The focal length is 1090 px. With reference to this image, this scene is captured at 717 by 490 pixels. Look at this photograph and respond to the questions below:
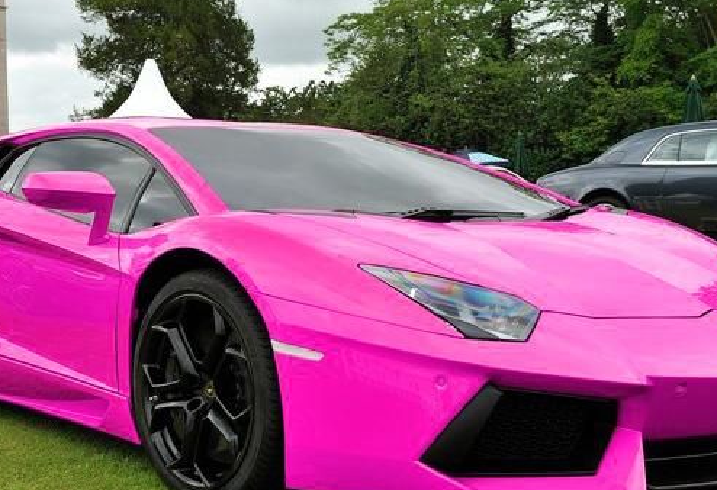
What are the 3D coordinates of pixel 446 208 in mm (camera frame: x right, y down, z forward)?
(277, -117, 3432)

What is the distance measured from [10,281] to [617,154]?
26.9 ft

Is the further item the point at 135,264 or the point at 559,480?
the point at 135,264

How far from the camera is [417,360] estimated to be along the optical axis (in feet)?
8.37

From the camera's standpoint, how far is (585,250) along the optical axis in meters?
3.06

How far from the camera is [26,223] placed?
3764mm

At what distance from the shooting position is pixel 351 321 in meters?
2.67

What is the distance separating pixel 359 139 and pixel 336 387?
160 centimetres

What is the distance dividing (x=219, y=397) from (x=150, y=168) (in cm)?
91

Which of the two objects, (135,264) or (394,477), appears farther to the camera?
(135,264)

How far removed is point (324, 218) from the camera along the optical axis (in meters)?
3.08

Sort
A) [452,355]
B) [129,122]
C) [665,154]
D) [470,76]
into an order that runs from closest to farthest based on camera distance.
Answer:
1. [452,355]
2. [129,122]
3. [665,154]
4. [470,76]

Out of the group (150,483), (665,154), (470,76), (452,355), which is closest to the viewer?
(452,355)

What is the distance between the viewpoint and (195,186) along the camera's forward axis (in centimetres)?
332

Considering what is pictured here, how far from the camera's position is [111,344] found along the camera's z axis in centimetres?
333

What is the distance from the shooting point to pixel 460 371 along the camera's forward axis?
8.23 feet

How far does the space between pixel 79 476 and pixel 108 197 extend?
86cm

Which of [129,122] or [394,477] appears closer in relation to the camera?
[394,477]

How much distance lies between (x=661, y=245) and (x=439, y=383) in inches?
44.7

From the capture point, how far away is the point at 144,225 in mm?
3375

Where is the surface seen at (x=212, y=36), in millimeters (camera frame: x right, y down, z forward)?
(-7375, -10524, 54789)

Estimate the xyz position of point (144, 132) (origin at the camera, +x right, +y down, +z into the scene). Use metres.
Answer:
(-0.72, -0.38, 3.65)

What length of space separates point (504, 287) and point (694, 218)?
8.17m
